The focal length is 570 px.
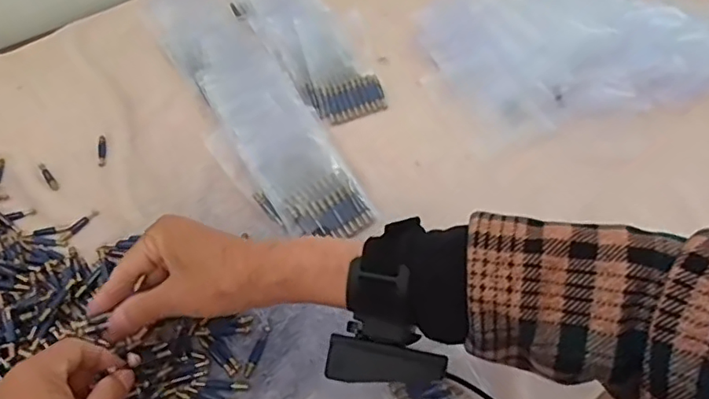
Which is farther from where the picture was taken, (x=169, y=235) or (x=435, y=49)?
(x=435, y=49)

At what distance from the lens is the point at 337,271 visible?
0.330 metres

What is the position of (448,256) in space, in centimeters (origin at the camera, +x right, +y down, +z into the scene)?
(5.2, 3.3, 32.9)

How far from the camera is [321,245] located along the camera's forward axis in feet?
1.089

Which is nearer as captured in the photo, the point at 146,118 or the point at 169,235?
the point at 169,235

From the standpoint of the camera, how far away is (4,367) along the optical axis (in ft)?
1.236

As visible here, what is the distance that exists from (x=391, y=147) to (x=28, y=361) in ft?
1.181

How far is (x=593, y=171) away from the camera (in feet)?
1.728

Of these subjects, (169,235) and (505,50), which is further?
(505,50)

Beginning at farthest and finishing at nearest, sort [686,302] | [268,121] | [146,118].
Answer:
[146,118]
[268,121]
[686,302]

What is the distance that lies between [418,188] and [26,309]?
13.21 inches

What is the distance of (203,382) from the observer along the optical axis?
390 millimetres

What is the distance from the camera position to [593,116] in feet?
1.847

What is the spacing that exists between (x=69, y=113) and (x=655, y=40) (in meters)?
0.601

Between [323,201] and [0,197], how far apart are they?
0.976 ft

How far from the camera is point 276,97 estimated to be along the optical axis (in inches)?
20.88

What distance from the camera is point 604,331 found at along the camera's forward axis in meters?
0.291

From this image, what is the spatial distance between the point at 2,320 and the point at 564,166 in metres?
0.478

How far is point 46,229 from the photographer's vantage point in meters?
0.472

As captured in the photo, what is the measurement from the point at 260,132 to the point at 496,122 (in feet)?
0.739

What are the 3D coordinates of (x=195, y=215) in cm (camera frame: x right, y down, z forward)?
(-14.2, 1.4, 49.3)

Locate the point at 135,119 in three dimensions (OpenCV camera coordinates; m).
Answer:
(-0.225, -0.082, 0.565)

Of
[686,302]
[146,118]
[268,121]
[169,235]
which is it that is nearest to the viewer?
[686,302]
